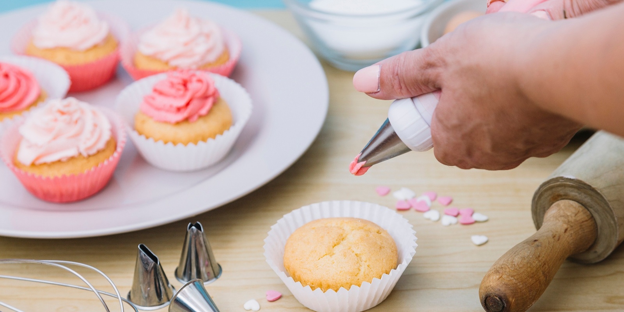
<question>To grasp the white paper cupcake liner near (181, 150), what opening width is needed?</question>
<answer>6 centimeters.</answer>
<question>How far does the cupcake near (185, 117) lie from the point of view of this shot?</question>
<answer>44 centimeters.</answer>
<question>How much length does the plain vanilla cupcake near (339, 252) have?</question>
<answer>5 centimeters.</answer>
